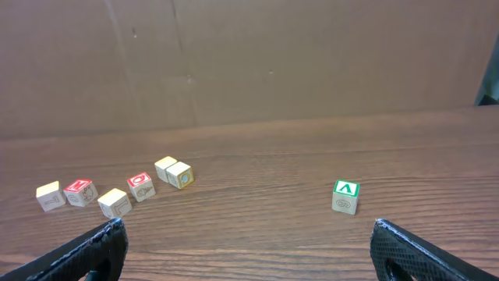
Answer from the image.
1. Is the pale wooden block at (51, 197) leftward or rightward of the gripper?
Left
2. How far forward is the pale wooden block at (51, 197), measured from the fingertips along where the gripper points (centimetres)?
24.6cm
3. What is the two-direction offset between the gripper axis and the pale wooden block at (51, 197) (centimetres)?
Left 31.0cm, down 17.6cm
